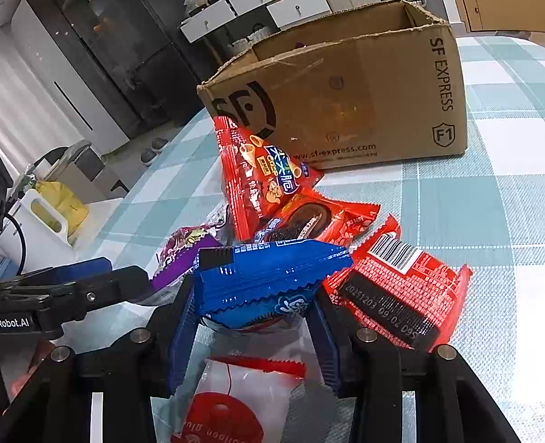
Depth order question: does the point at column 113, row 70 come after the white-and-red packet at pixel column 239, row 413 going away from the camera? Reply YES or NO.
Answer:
YES
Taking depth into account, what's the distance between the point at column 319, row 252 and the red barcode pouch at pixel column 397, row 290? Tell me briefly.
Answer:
That's roughly 0.055 m.
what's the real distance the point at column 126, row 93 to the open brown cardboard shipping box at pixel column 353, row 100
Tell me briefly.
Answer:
Looks like 3.054 m.
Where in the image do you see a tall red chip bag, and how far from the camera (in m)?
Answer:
column 262, row 172, 0.211 m
